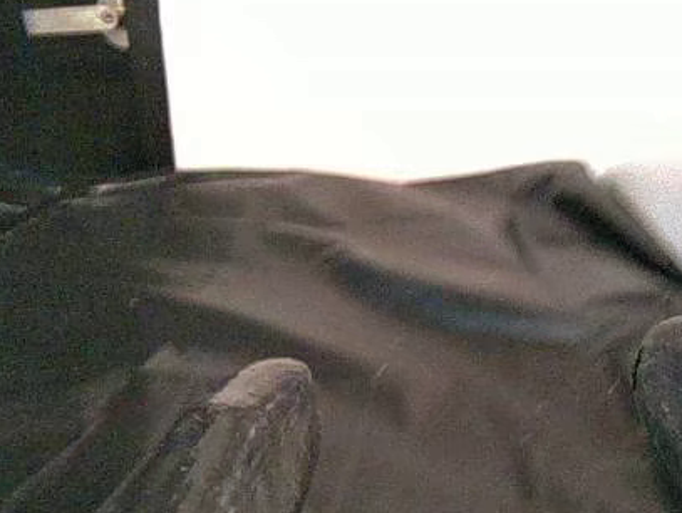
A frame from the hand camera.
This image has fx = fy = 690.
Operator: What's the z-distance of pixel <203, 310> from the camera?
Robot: ~0.284 m.
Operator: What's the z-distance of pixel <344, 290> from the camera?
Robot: ~0.315 m.
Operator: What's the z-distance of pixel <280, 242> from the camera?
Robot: ~0.370 m.
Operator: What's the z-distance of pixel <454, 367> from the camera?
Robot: ~0.251 m.
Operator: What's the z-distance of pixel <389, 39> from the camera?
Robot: ~0.584 m.
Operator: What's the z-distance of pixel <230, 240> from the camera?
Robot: ~0.376 m.
